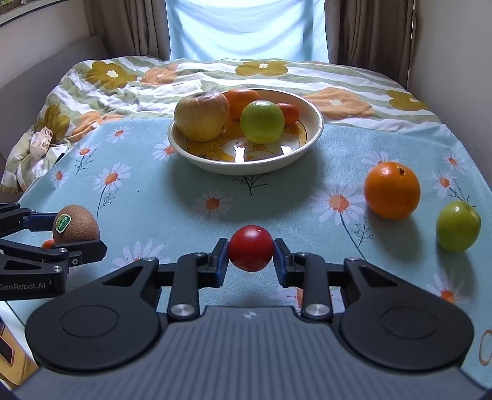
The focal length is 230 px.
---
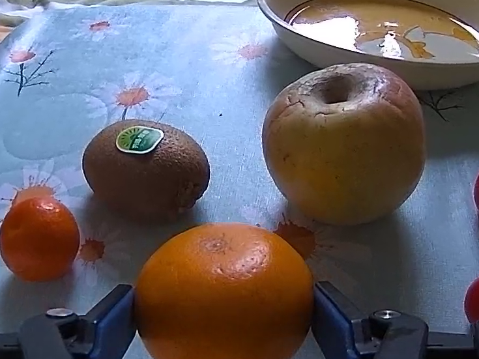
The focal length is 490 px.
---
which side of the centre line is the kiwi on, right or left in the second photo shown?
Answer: left
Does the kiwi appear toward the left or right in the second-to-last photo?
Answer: left
